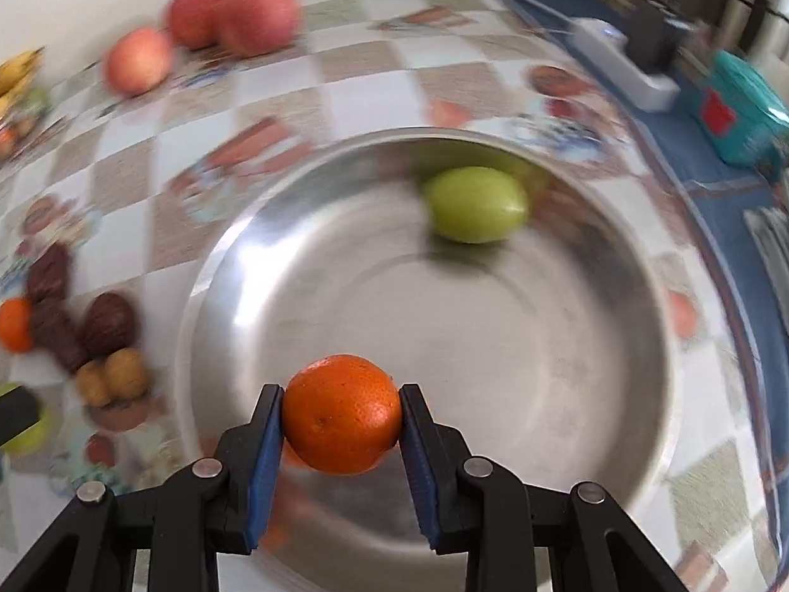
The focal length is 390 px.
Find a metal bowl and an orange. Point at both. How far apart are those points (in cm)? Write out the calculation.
Metal bowl: at (536, 342), depth ~ 17.2 cm
Orange: at (340, 404), depth ~ 10.1 cm
Difference in the image plane ~ 9.7 cm
Depth difference = 17.2 - 10.1 = 7.1 cm
Total distance = sqrt(difference in the image plane**2 + depth difference**2) = sqrt(9.7**2 + 7.1**2) = 12.0 cm
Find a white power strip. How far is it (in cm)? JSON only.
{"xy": [596, 37], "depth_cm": 23.6}
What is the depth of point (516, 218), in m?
0.170
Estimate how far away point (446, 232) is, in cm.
18.3
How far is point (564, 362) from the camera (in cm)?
16.5
